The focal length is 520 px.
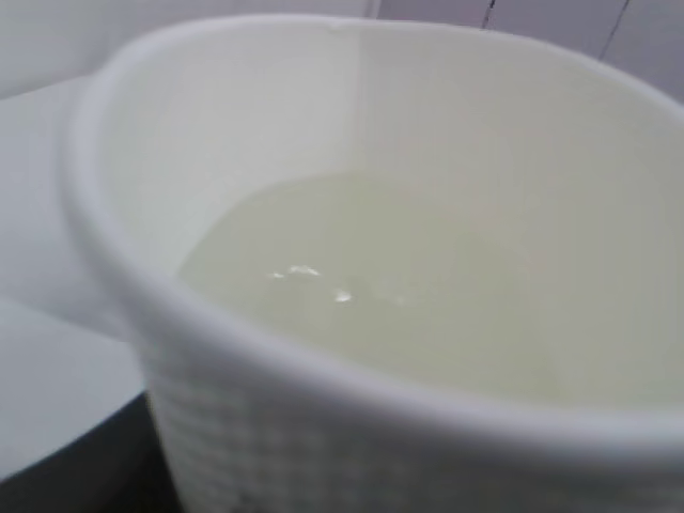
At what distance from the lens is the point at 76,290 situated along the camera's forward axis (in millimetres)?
289

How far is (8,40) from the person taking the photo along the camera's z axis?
45.0 cm

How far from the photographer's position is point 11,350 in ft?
0.809

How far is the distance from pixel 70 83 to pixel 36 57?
0.132 ft

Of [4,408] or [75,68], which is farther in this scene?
[75,68]

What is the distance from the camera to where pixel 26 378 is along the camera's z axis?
0.776 ft

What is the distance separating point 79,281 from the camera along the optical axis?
0.969ft

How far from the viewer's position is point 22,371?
239 millimetres

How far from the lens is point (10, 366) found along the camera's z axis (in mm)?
239

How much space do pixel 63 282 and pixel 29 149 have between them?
0.531 feet

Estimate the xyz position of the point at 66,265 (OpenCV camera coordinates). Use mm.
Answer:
(-158, 15, 304)

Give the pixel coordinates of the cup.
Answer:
(322, 429)

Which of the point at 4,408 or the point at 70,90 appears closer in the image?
the point at 4,408

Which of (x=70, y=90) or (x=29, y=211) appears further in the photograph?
(x=70, y=90)

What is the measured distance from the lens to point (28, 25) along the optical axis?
46.6 cm

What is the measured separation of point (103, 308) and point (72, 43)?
0.360m

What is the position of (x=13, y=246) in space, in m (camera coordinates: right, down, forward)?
(-0.189, 0.004, 0.305)

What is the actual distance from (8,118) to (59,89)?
0.084 meters
